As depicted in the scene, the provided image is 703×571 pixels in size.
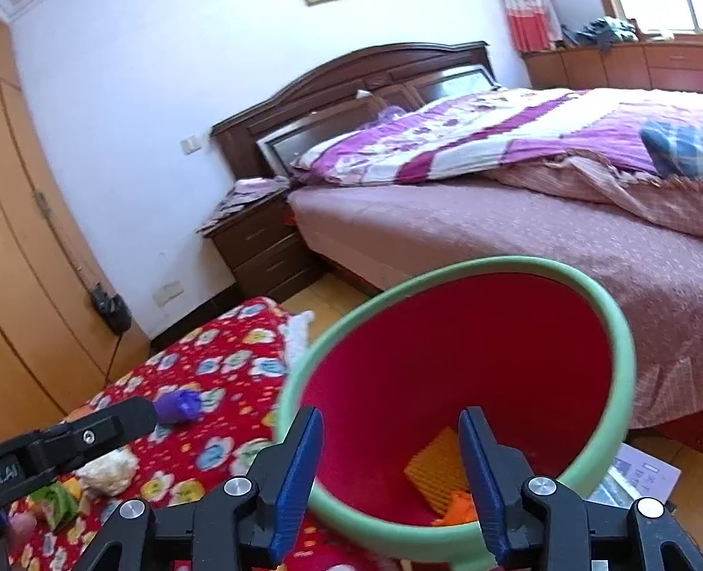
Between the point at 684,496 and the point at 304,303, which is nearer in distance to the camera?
the point at 684,496

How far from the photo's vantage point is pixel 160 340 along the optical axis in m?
1.98

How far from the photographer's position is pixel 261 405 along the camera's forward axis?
0.30 meters

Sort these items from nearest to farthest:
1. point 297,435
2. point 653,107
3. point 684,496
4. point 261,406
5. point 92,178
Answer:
point 297,435 → point 261,406 → point 684,496 → point 653,107 → point 92,178

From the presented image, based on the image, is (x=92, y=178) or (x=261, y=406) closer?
(x=261, y=406)

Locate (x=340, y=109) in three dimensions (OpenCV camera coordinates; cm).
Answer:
(-8.9, -103.4, 201.6)

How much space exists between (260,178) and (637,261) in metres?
1.78

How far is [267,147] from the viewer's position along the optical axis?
74.90 inches

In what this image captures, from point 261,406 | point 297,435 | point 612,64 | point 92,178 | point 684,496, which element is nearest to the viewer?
point 297,435

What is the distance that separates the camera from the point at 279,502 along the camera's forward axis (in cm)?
7.2

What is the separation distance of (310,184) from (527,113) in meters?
1.09

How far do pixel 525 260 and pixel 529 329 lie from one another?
63 mm

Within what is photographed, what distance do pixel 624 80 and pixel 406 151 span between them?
204.4 cm

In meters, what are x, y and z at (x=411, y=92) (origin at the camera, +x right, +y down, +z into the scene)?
(0.354, -1.261, 2.167)

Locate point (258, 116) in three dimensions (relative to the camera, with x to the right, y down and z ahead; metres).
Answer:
(-0.538, -0.956, 1.906)

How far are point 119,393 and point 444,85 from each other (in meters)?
2.58

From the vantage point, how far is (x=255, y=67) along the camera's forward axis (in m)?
1.84

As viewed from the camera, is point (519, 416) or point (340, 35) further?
point (340, 35)

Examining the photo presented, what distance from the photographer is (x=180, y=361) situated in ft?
1.52

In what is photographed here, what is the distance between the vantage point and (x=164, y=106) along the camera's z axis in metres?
1.70

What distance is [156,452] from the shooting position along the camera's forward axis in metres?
0.31

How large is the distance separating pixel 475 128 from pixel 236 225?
1.16 meters

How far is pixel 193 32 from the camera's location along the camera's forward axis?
163.2cm
